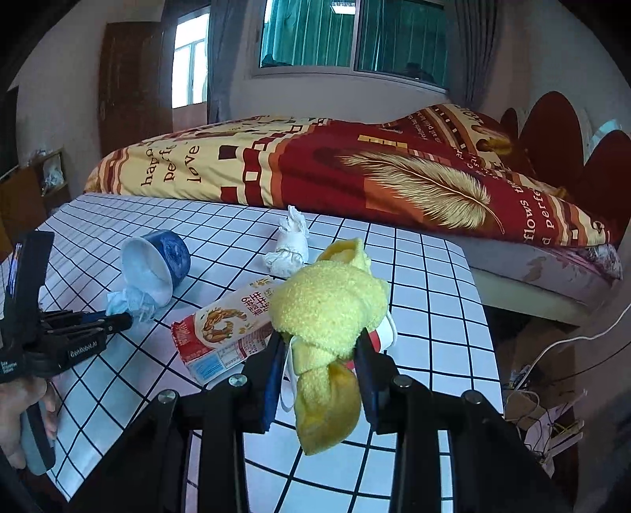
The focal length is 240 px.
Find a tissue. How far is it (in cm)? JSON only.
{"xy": [290, 255], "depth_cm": 28.2}
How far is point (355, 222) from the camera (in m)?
0.405
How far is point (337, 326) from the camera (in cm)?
10.7
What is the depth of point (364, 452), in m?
0.136
